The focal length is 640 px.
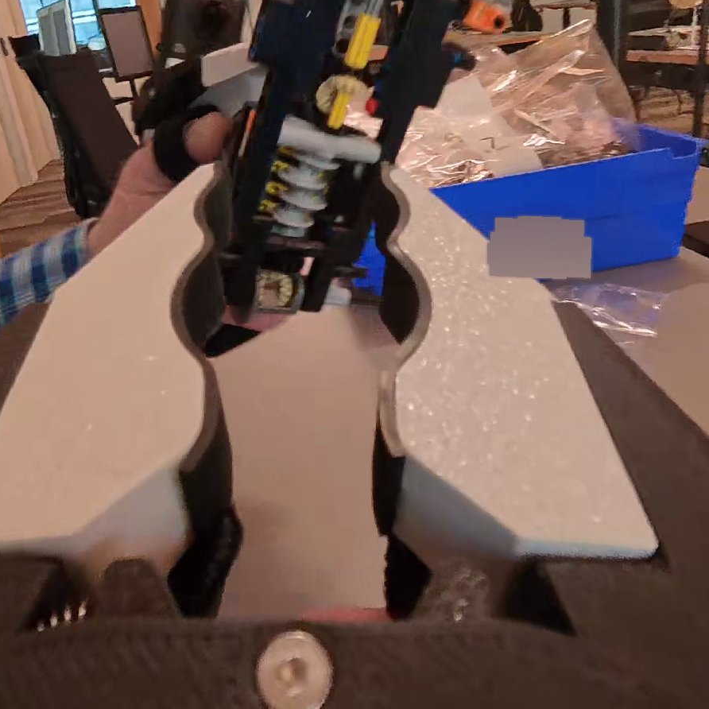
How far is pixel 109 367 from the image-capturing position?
3.19 inches

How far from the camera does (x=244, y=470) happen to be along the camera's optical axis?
1.274ft

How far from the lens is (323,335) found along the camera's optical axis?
517 millimetres

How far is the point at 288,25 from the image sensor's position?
0.14 m

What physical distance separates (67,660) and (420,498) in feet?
0.12

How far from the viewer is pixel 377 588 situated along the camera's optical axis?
0.31 meters

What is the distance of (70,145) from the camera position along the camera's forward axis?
4.432 feet

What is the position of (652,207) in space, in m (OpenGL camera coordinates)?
(0.241, 0.127, -0.535)

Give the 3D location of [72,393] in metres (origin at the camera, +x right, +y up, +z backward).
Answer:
(-0.035, -0.004, -0.077)

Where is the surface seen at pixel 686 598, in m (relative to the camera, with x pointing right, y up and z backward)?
(0.029, -0.021, -0.067)

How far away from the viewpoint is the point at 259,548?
33.7cm

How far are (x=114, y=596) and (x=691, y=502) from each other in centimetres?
5.8

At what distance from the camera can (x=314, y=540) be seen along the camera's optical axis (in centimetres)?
33.8

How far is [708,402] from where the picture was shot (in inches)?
15.81
